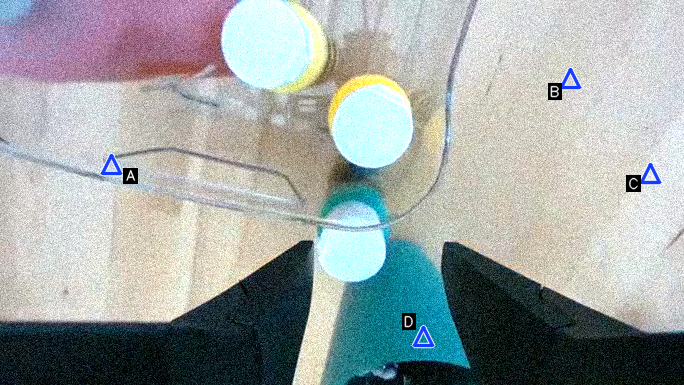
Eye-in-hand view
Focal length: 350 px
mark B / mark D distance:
17 centimetres
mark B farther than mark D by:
6 centimetres
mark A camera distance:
23 centimetres
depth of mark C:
22 centimetres
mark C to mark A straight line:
35 centimetres
